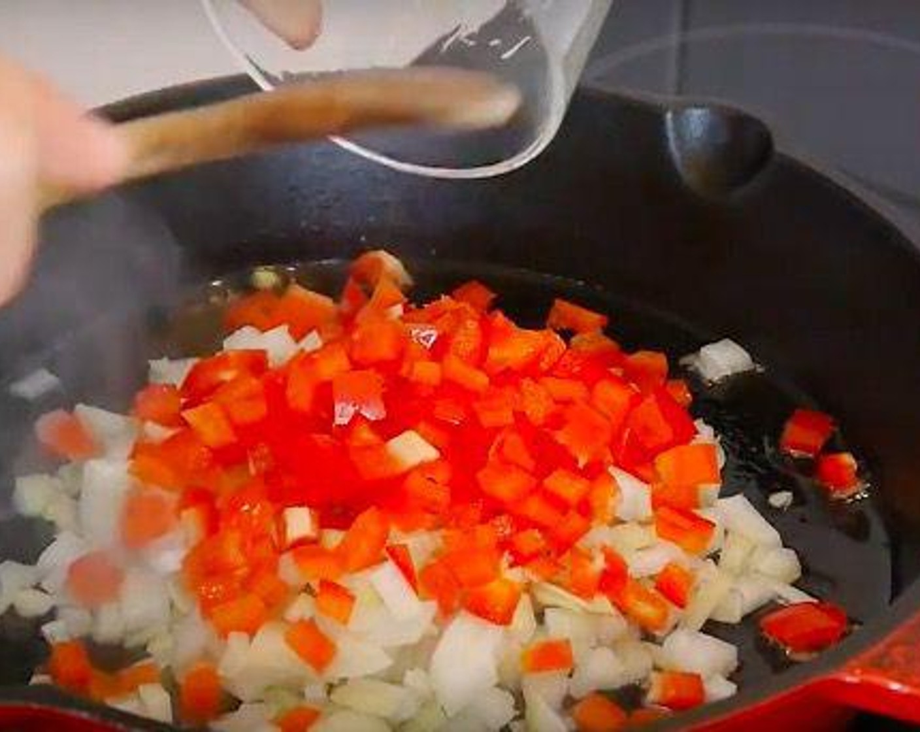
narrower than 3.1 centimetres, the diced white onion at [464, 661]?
yes
